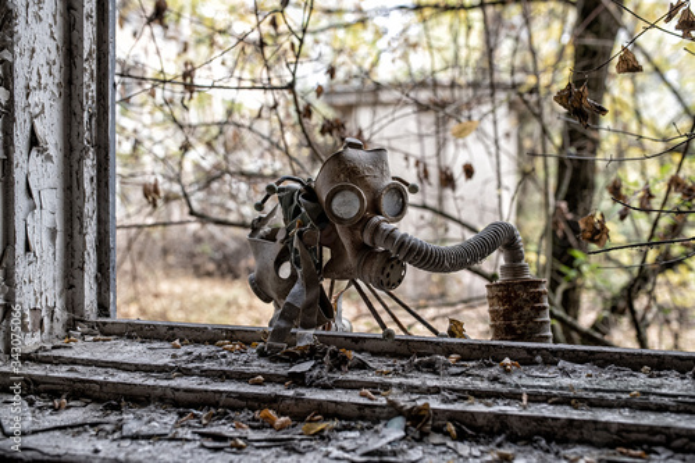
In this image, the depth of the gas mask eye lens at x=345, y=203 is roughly one hundred three centimetres.
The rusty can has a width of eleven centimetres.
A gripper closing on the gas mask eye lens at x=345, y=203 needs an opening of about six centimetres.
